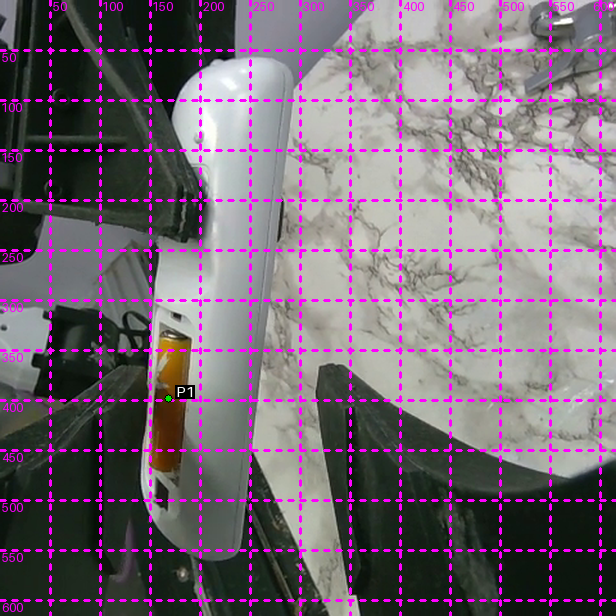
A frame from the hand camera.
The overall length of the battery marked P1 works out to 0.042 m.
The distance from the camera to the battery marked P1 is 0.144 m.
